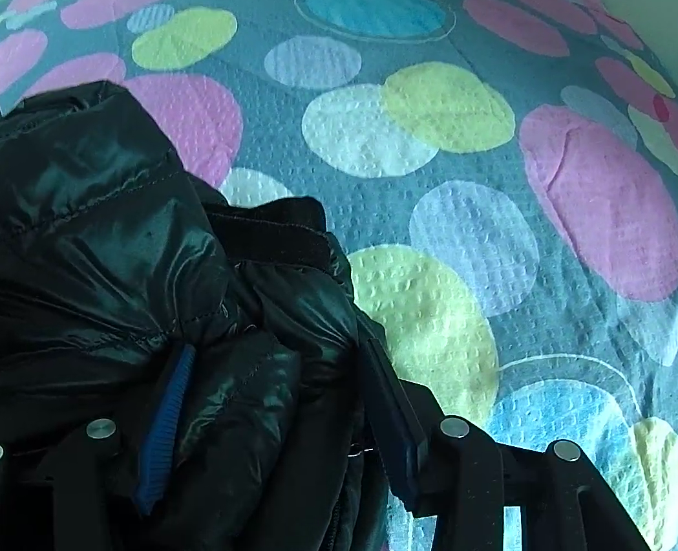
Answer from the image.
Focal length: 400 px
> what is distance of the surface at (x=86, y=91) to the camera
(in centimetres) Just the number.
10.3
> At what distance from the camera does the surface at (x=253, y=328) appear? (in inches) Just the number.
4.6
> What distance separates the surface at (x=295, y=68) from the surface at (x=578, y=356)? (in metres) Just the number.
0.264
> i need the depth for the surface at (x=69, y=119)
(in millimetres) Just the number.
92
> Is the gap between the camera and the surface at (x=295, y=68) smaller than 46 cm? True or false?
true
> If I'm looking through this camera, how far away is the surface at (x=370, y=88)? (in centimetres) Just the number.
25.7
